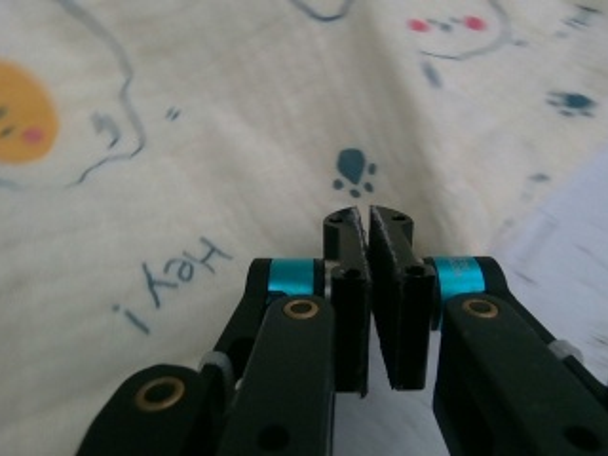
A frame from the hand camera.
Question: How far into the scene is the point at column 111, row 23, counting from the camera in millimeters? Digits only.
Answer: 161

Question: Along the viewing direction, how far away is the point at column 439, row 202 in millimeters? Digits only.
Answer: 128

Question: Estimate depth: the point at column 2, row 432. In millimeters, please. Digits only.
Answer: 98

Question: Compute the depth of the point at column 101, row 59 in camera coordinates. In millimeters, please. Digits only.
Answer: 151

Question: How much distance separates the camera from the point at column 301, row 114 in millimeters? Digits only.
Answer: 143

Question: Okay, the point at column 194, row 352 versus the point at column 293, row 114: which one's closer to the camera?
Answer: point at column 194, row 352

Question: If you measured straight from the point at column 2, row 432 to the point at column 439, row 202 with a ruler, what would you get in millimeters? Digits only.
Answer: 129

